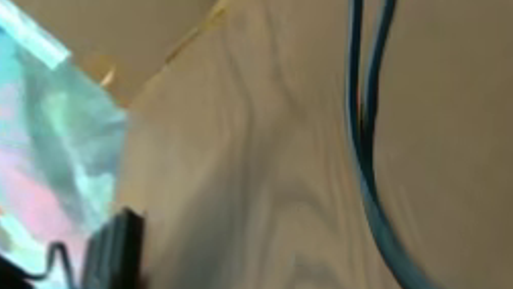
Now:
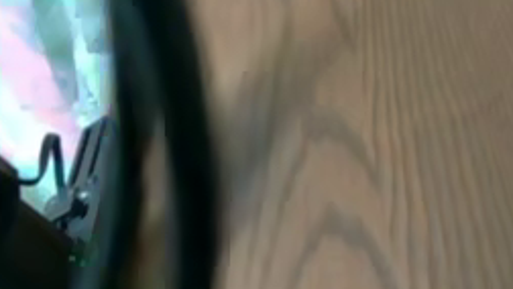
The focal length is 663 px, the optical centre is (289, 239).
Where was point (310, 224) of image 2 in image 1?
[285, 277]
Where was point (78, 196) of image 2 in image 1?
out of view
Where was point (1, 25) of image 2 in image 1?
[7, 167]
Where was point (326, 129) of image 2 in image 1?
[290, 195]
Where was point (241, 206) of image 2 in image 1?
[227, 275]
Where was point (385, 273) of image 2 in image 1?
out of view
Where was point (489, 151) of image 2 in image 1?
[420, 183]
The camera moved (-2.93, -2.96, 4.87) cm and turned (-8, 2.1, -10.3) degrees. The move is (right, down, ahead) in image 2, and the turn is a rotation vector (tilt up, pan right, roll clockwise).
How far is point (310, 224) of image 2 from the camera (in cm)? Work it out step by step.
Same point in image 1: (285, 277)
Lens distortion: small
Without the rotation = (285, 277) rotated by (8, -2.1, 10.3) degrees = (262, 181)
Parallax in x = 262 − 310 = -48 px
Pixels from centre = 262 − 289 = -27 px
Depth = (focal length × move right − pixels from centre × move ahead) ÷ parallax = (663 × (-2.93) − (-27) × 4.87) ÷ (-48) = (-1942.59 − (-131.49)) ÷ (-48) = -1811.1 ÷ (-48) = 37.7 cm
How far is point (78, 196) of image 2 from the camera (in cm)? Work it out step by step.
Same point in image 1: out of view, so can't triangulate
Estimated depth ≈ 50.6 cm
